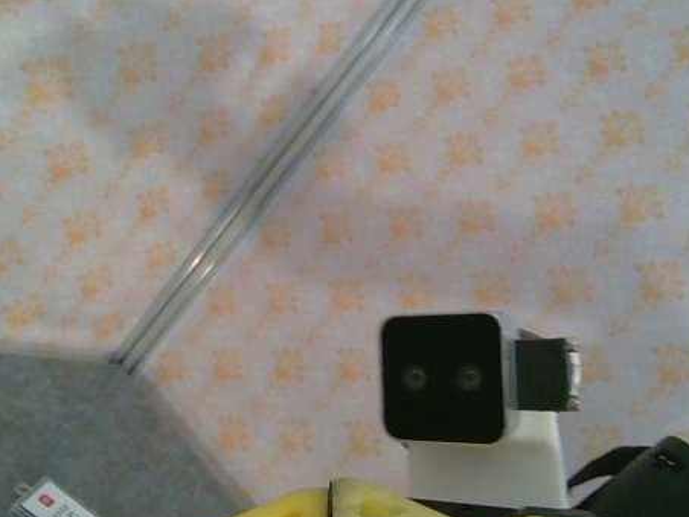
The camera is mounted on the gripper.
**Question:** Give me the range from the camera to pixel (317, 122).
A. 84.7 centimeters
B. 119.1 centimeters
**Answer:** A. 84.7 centimeters

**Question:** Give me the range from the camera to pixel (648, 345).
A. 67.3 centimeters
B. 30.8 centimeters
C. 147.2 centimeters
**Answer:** A. 67.3 centimeters

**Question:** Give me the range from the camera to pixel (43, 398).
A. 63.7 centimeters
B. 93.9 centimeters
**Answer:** A. 63.7 centimeters

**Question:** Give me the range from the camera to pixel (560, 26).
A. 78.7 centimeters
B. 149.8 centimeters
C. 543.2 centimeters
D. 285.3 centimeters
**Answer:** A. 78.7 centimeters

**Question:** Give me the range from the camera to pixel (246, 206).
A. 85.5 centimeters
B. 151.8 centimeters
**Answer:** A. 85.5 centimeters

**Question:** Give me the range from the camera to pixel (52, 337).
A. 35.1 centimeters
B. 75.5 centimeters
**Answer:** B. 75.5 centimeters

